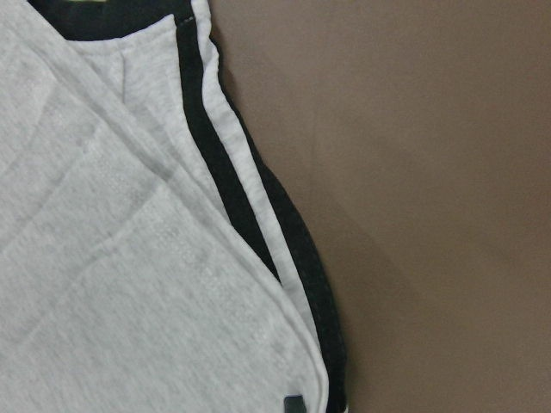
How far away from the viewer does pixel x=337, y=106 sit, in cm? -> The distance between the lens and pixel x=337, y=106 is 17.7 centimeters.
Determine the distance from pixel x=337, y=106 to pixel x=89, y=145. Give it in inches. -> Between pixel x=337, y=106 and pixel x=89, y=145, the distance is 4.7 inches.
